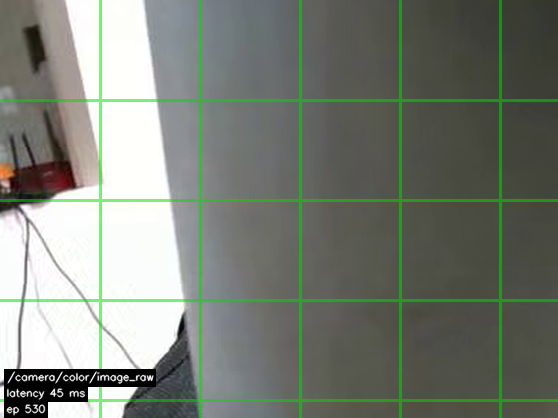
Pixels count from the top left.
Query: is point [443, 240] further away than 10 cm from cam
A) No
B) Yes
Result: A) No
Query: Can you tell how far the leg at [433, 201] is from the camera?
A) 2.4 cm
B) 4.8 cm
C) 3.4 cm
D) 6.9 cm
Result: B) 4.8 cm
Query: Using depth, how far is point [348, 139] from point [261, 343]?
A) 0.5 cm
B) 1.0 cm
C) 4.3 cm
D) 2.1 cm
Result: D) 2.1 cm
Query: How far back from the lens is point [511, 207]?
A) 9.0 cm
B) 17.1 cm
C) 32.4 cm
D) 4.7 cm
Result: D) 4.7 cm
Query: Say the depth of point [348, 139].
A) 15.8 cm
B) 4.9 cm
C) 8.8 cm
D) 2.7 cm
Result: B) 4.9 cm
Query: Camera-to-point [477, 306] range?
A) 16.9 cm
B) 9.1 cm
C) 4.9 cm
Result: C) 4.9 cm
